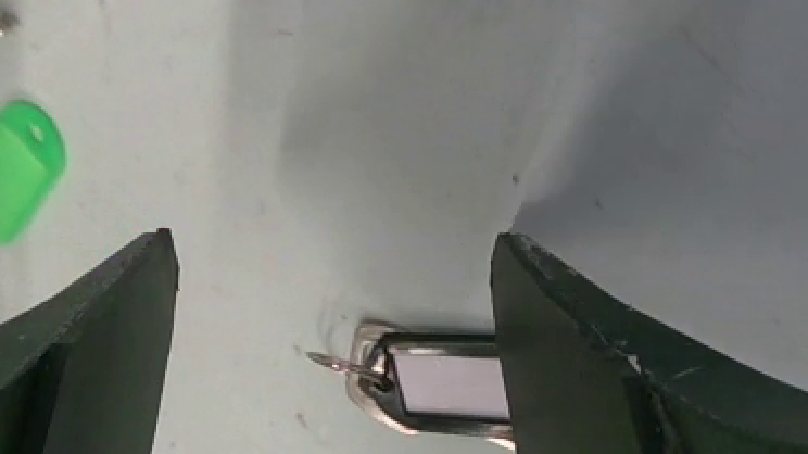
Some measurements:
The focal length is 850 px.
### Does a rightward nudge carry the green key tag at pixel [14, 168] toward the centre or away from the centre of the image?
toward the centre

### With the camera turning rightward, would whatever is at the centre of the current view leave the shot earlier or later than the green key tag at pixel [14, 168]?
later

